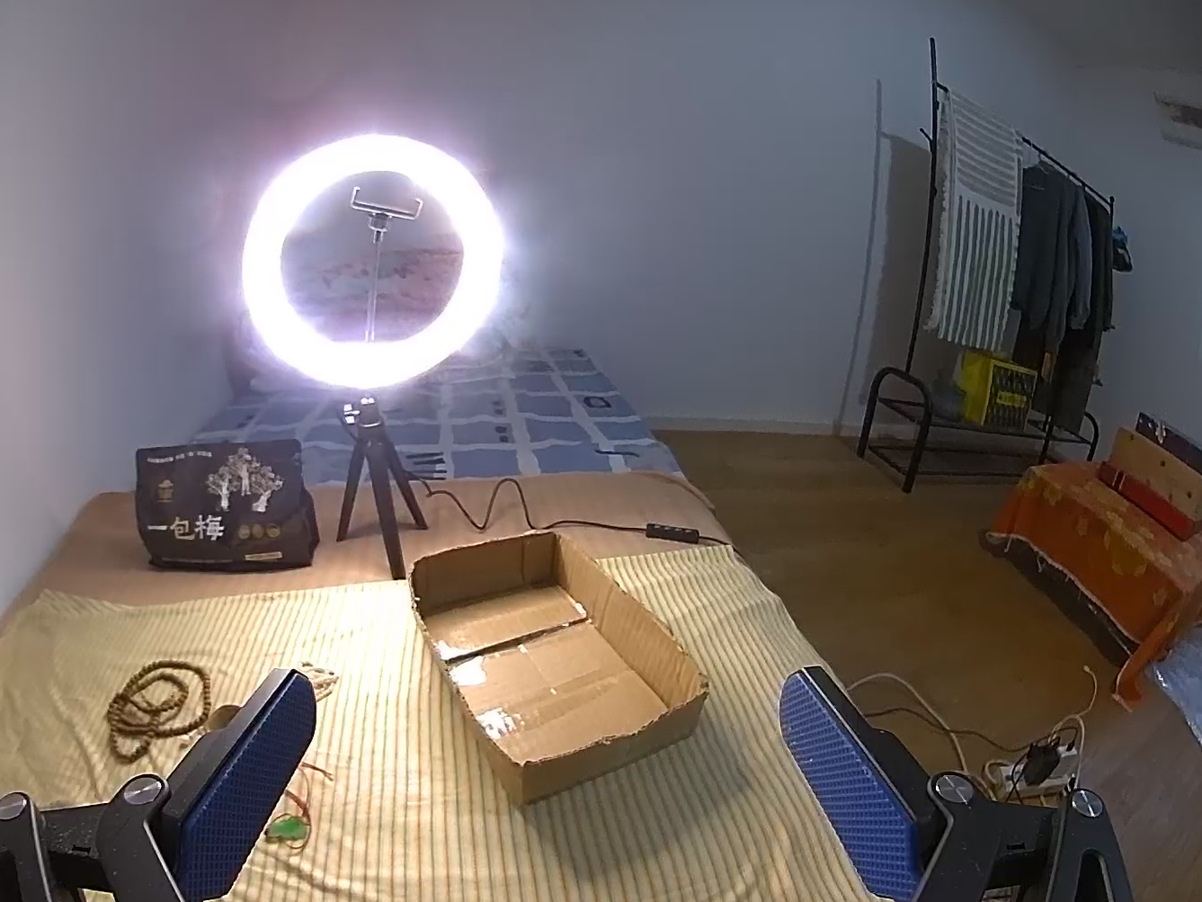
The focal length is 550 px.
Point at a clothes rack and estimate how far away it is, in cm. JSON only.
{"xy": [921, 414], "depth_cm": 162.1}
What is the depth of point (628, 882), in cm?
30.5
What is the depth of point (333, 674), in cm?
46.3
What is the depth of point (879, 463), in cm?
185.3
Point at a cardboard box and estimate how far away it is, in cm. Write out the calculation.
Position in the image: (571, 682)
Edges: (459, 694), (639, 604)
Size in pixels = sqrt((639 - 459)**2 + (694 - 604)**2) = 201 px
True size ~ 17.7 cm
Depth = focal length * true size / size in pixels = 550 * 17.7 / 201 = 48.4 cm
